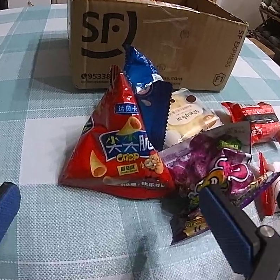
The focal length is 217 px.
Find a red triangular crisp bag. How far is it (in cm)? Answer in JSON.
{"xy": [115, 150], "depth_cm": 14.4}
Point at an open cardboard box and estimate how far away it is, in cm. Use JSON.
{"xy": [150, 42], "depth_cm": 20.2}
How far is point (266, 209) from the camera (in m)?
0.143
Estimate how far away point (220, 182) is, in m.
0.119
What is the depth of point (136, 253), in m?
0.128
